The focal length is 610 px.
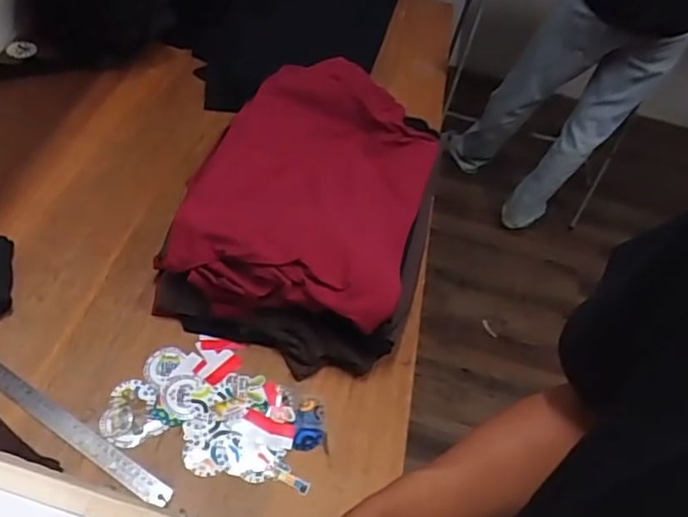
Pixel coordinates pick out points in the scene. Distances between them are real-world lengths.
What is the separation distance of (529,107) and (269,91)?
4.643 ft

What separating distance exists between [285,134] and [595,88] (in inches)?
51.78

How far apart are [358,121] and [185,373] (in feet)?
1.818

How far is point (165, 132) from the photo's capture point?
3.605ft

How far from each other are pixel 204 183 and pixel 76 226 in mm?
220

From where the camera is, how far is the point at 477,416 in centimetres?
175.7

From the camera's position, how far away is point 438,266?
208.2 centimetres

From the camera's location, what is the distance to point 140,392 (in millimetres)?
760

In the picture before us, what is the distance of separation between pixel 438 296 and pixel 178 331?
1.282 meters

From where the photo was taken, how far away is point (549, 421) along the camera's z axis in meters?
0.456

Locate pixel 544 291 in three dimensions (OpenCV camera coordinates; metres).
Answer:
(0.682, 0.114, 2.166)

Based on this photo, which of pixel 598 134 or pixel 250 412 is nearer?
pixel 250 412

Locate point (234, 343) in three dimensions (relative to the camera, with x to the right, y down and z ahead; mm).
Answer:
(-154, 120, 838)

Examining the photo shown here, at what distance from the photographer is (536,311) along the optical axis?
2102 millimetres

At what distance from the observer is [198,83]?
3.926 feet

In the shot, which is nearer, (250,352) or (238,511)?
(238,511)

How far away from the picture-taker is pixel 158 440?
0.732m

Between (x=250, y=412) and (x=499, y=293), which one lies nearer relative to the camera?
(x=250, y=412)

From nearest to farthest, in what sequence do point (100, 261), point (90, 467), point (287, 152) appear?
point (90, 467), point (100, 261), point (287, 152)

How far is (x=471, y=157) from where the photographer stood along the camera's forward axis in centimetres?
245.8

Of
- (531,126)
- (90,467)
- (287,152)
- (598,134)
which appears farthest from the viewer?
(531,126)

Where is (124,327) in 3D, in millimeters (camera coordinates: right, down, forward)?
(-309, 97, 826)

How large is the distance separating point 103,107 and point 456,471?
91.8cm
